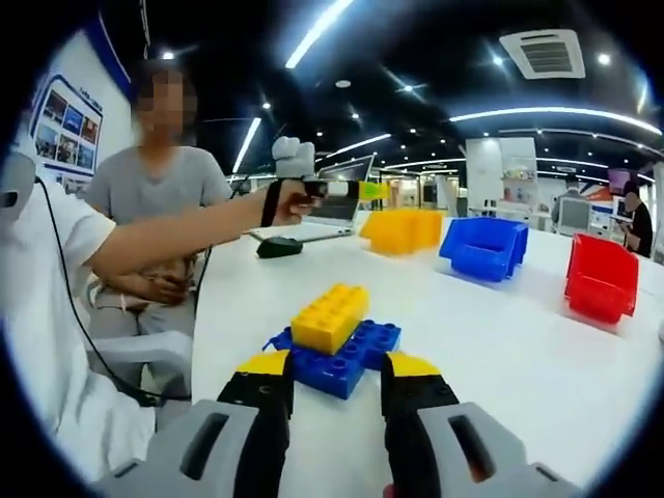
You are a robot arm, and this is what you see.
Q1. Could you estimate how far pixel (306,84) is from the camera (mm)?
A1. 2617 mm

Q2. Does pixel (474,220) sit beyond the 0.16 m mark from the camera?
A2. yes

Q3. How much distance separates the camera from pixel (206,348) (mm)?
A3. 154 mm

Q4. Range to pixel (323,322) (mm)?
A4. 123 mm

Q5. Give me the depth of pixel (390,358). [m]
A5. 0.097 m

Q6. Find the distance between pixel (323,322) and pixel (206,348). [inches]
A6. 4.7 in

